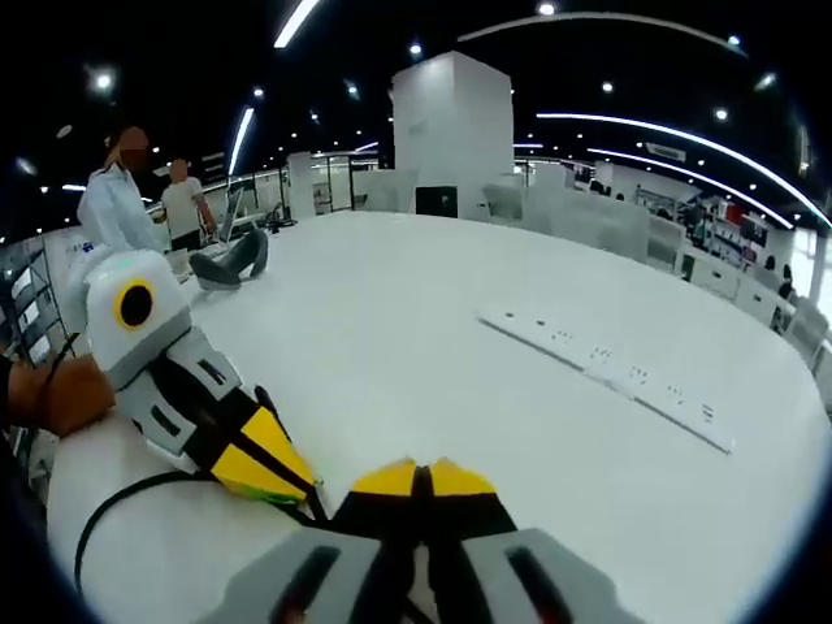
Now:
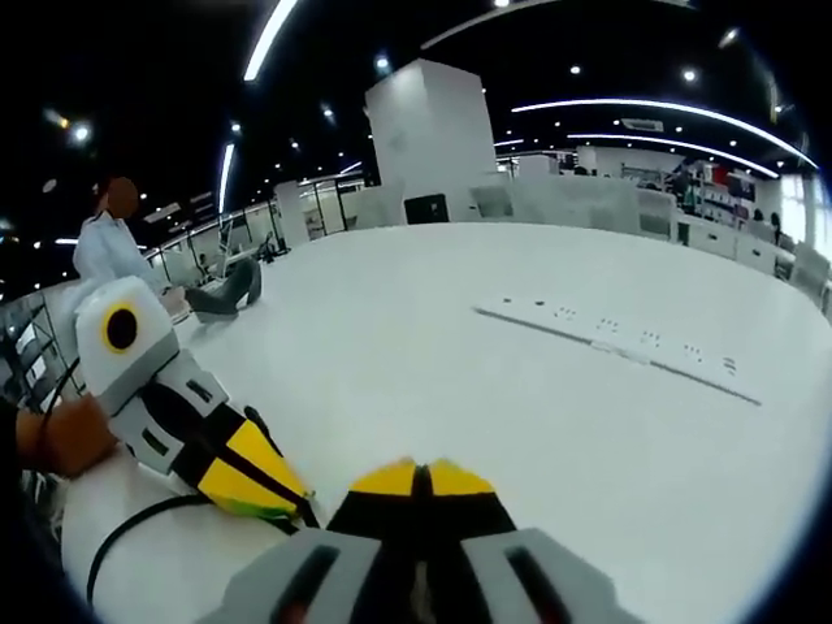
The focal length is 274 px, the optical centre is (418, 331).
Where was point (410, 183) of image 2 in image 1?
[424, 172]
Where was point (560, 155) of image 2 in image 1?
[578, 166]
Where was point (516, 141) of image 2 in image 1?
[536, 145]
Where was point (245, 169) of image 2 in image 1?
[260, 135]
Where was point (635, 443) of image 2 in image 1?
[607, 470]
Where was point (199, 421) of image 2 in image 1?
[212, 404]
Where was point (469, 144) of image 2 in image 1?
[490, 142]
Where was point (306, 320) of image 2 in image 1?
[310, 303]
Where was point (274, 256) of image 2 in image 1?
[281, 227]
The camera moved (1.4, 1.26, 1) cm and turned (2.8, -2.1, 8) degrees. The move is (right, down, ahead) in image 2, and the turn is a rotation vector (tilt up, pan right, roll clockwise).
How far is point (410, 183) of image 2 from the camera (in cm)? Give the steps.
In image 1: (424, 172)
Lens distortion: too large to triangulate
Estimated depth: about 258.8 cm
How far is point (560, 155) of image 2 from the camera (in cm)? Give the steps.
In image 1: (578, 166)
Lens distortion: too large to triangulate
Estimated depth: about 351.0 cm
